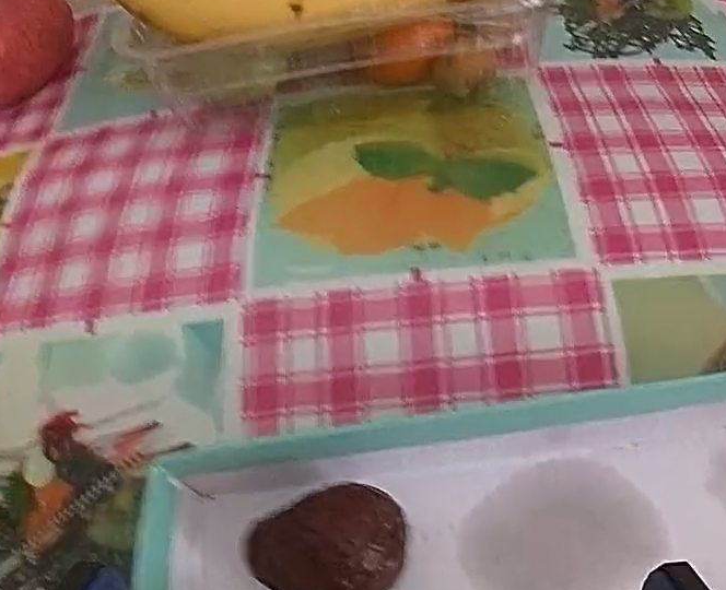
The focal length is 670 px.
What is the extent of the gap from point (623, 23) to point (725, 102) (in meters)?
0.070

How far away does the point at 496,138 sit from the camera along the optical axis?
256 mm

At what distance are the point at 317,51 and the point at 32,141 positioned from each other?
17.2cm

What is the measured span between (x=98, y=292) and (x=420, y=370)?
4.98 inches

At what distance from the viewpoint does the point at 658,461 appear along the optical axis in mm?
179

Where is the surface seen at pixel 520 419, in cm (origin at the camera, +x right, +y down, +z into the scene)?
(4.2, 3.2, 17.2)

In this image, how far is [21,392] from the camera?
22.9cm

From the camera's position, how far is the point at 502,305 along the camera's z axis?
0.692 feet

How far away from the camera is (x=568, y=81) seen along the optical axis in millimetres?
278

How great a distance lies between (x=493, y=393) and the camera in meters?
0.199

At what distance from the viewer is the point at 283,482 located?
0.187 m

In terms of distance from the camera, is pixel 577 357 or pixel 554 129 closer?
pixel 577 357

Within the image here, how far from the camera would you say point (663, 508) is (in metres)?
0.171

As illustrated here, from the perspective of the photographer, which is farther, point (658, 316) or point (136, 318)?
point (136, 318)

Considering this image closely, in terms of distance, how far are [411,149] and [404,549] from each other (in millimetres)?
157

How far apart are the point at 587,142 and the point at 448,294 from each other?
0.091 metres

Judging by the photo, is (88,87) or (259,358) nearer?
(259,358)

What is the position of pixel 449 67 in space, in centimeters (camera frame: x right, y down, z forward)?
(3.5, -9.5, 26.4)

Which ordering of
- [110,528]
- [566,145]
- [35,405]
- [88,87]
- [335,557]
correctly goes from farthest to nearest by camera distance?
[88,87] → [566,145] → [35,405] → [110,528] → [335,557]

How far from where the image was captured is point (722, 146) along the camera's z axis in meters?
0.238

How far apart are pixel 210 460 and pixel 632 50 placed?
25.9 cm

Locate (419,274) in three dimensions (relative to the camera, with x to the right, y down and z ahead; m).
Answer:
(0.019, -0.007, 0.222)

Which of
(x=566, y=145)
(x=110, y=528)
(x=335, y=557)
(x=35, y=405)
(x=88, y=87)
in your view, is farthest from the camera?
(x=88, y=87)
